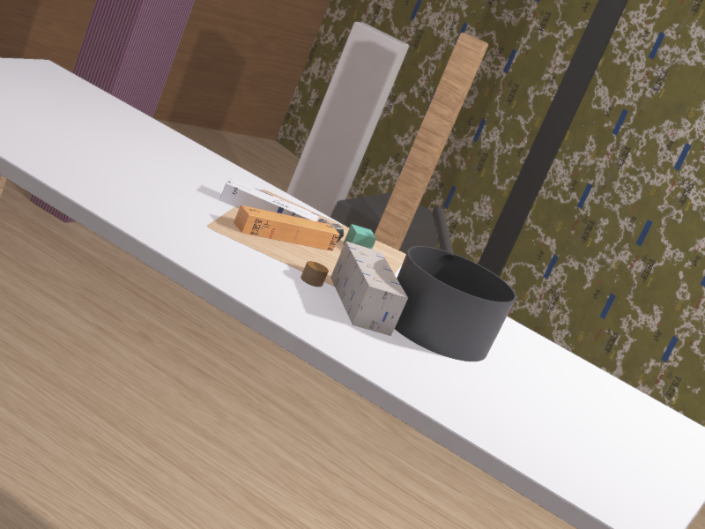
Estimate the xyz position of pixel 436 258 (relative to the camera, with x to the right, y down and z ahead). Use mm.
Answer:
(148, -10, 2242)

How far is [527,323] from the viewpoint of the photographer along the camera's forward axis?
532.5 centimetres

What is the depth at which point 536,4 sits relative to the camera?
5.41 m

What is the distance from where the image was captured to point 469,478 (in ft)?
12.43

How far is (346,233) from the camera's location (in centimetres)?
251.8

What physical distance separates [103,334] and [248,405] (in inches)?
18.64

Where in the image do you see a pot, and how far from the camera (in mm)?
(449, 309), 2072 mm

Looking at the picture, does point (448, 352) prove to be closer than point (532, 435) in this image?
No

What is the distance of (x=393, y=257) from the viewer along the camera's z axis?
2.49 m

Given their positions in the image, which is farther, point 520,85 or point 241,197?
point 520,85

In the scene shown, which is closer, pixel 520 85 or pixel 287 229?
pixel 287 229

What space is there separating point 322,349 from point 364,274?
0.21 metres

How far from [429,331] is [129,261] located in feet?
7.84

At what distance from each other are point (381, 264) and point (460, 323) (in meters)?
0.18

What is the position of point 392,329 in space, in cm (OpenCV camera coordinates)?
(6.6, 10.6, 208.2)

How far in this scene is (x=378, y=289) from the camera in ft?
6.72

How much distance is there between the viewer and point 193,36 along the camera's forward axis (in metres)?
5.97

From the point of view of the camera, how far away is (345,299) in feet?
6.99
